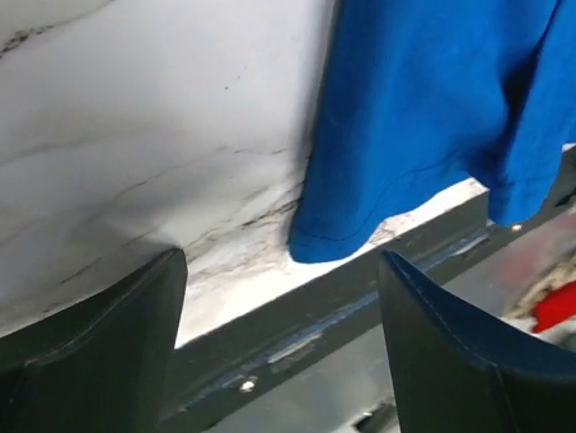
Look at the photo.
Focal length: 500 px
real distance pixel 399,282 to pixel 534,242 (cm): 44.9
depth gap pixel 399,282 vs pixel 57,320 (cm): 2.6
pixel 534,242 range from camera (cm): 50.5
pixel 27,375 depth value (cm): 6.7
